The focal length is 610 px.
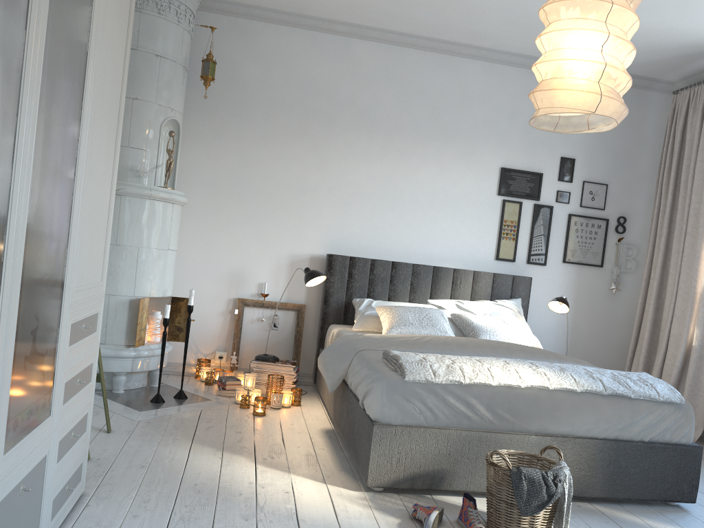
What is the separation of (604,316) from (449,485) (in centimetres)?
310

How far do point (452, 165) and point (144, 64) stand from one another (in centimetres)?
244

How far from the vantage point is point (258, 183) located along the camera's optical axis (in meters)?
4.70

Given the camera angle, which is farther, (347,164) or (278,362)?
(347,164)

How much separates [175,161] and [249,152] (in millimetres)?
677

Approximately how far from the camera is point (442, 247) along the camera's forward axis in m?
4.97

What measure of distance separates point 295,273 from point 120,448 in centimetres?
215

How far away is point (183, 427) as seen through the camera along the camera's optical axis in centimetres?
335

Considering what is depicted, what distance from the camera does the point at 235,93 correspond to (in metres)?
4.64

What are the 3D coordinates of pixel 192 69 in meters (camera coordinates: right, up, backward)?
(-1.20, 1.55, -4.58)

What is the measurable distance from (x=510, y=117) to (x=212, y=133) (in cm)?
241

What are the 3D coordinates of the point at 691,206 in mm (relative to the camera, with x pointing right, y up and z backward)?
(2522, 510, -4531)

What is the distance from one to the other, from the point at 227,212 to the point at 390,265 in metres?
1.32

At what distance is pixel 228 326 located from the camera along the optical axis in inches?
186

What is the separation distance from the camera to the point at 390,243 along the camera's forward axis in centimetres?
490

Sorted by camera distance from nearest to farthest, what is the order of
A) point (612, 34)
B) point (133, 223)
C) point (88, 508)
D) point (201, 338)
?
point (612, 34) → point (88, 508) → point (133, 223) → point (201, 338)

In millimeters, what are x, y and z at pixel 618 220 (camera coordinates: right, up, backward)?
(2273, 468, -5201)

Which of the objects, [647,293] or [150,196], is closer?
[150,196]

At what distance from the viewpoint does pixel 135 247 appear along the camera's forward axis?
386 centimetres

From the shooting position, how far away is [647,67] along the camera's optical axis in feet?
16.0

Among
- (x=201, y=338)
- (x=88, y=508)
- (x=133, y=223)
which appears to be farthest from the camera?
(x=201, y=338)

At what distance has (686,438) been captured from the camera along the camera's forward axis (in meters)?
2.95

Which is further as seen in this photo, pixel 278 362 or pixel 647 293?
pixel 647 293
